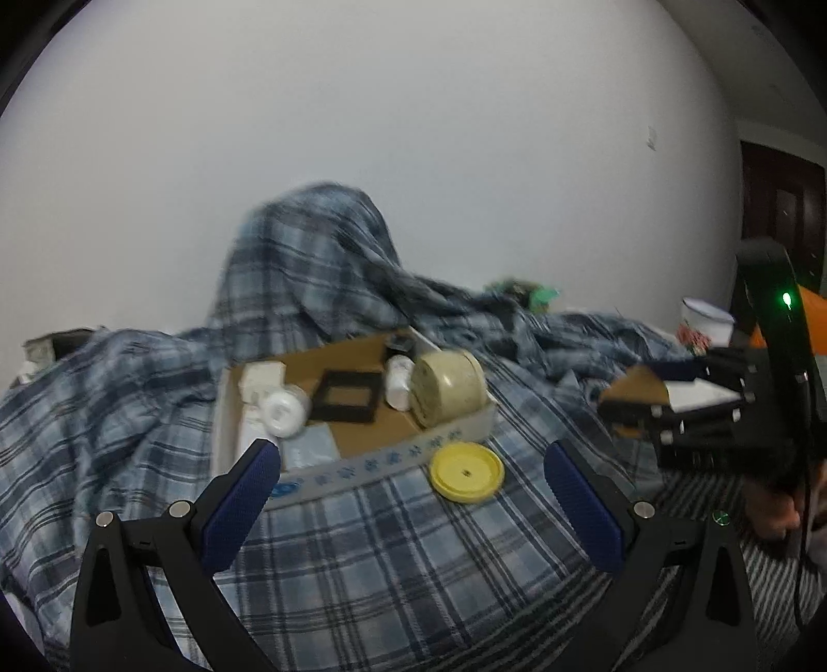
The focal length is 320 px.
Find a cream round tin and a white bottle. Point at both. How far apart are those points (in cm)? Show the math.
Cream round tin: pixel (450, 383), depth: about 25.7 cm
White bottle: pixel (282, 411), depth: about 23.9 cm
Offset in the image plane: about 13.8 cm
Depth offset = 25.7 - 23.9 = 1.8 cm
Total distance = sqrt(offset in the image plane^2 + depth offset^2) = sqrt(13.8^2 + 1.8^2) = 13.9 cm
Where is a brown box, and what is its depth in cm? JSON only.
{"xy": [636, 388], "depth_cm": 17.8}
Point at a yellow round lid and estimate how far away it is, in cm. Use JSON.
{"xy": [468, 473], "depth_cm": 23.8}
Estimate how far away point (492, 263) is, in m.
0.62
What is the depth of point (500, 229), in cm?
59.8
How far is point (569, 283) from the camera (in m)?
0.75
